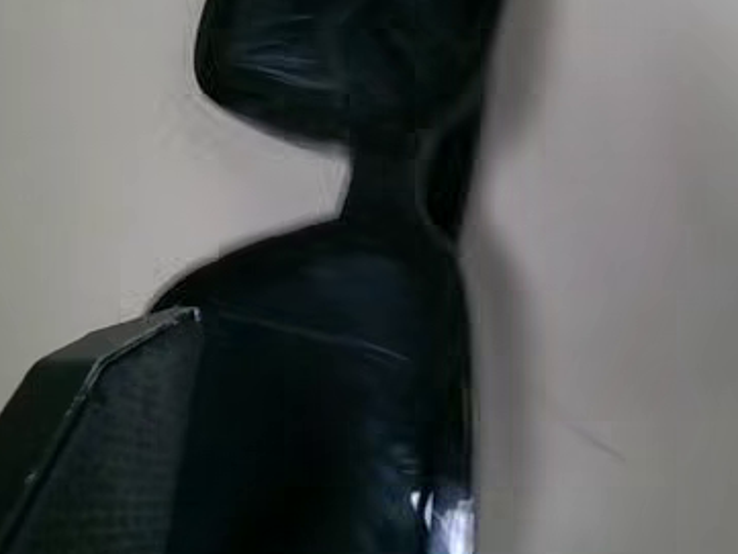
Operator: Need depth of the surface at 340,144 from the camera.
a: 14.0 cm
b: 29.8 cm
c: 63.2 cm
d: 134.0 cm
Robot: a
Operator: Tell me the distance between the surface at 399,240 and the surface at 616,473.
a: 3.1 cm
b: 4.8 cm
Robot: b
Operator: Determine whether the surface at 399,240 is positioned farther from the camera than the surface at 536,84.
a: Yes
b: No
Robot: b
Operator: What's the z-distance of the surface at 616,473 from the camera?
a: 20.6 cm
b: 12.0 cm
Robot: b
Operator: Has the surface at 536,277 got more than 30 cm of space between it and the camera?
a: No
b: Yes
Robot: a
